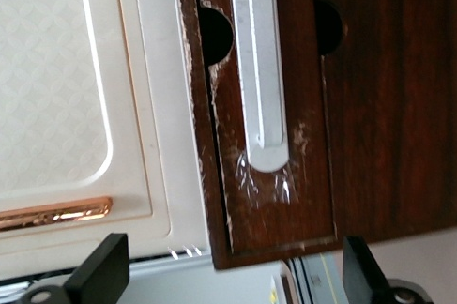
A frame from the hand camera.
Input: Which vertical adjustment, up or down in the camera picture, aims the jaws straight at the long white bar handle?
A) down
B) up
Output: B
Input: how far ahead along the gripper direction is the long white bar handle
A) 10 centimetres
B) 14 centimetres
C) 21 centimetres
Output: A
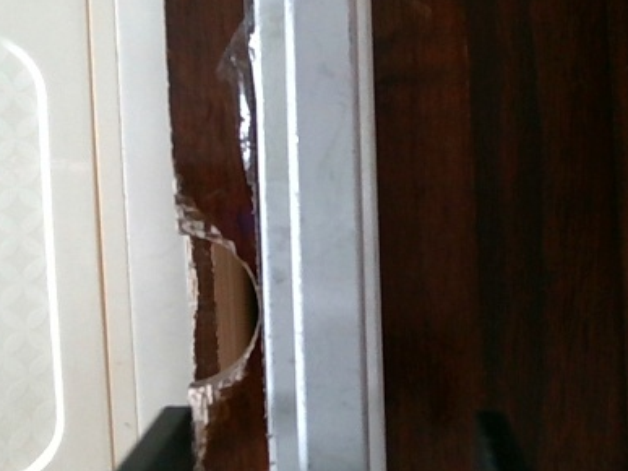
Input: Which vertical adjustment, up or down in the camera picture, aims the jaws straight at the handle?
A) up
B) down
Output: A
